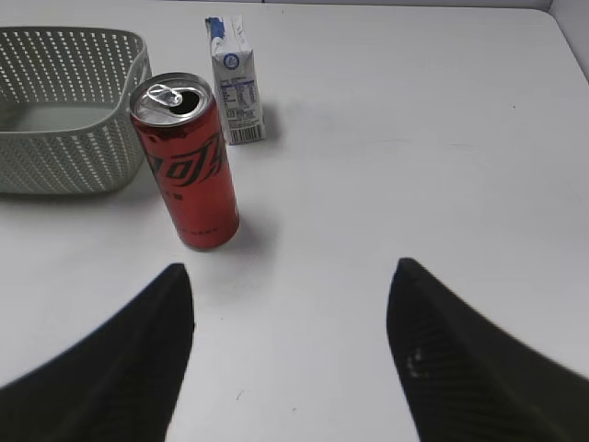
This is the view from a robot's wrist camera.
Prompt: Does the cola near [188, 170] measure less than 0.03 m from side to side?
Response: No.

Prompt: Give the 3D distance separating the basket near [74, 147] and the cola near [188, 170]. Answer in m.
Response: 0.115 m.

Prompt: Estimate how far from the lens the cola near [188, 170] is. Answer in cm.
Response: 30.7 cm.

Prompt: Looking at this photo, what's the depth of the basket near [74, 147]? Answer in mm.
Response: 358 mm.

